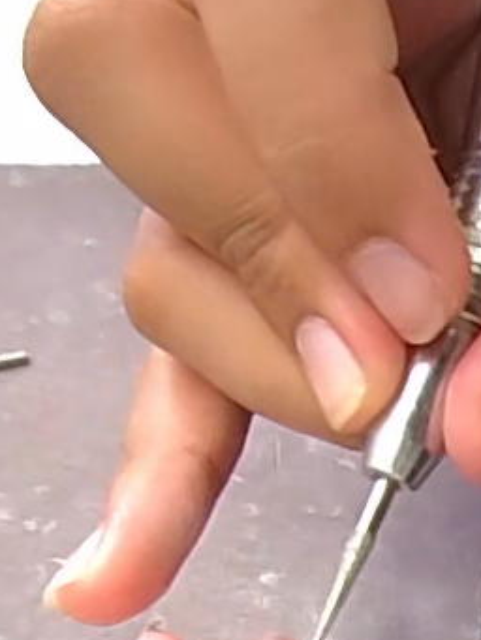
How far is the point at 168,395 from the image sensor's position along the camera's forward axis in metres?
0.128

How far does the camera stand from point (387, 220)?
0.097 meters

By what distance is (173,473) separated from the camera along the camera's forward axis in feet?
0.394

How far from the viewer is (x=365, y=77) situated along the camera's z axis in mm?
94

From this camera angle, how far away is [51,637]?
184 mm

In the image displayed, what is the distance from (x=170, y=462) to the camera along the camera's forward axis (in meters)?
0.121

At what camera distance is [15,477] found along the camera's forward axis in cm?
20.7

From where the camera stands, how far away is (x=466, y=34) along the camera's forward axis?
130mm
